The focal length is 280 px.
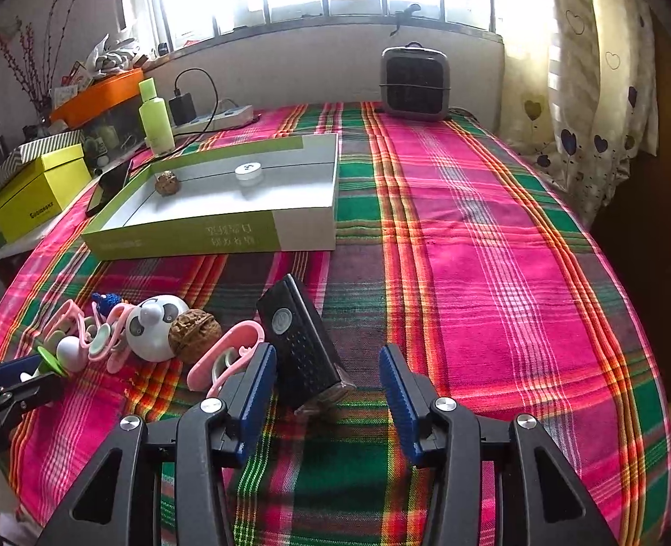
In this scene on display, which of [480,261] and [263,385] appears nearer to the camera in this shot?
[263,385]

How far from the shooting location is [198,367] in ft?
0.39

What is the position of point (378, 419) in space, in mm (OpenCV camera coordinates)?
(20, 65, 114)

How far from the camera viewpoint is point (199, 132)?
1.440ft

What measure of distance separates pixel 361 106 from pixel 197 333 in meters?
0.54

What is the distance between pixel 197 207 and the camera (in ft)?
0.83

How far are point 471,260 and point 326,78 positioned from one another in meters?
0.61

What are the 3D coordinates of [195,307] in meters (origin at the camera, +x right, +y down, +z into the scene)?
(-0.092, 0.022, 0.168)

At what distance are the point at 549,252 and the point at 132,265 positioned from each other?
35.4 centimetres

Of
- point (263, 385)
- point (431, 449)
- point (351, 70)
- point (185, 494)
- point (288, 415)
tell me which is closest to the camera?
point (185, 494)

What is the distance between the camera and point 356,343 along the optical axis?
14.3 cm

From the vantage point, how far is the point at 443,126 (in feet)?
1.33

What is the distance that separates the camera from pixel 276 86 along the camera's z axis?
1.894ft

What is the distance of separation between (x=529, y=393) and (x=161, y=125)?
1.943 feet

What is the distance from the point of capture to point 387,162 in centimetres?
29.0

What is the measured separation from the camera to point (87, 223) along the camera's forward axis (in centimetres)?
28.2

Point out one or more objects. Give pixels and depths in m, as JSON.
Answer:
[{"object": "panda toy", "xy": [154, 327], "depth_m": 0.135}, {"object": "black remote", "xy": [301, 343], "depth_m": 0.117}, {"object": "small grey heater", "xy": [414, 83], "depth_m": 0.376}, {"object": "walnut", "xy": [193, 334], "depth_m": 0.128}]

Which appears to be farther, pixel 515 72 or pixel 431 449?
pixel 515 72
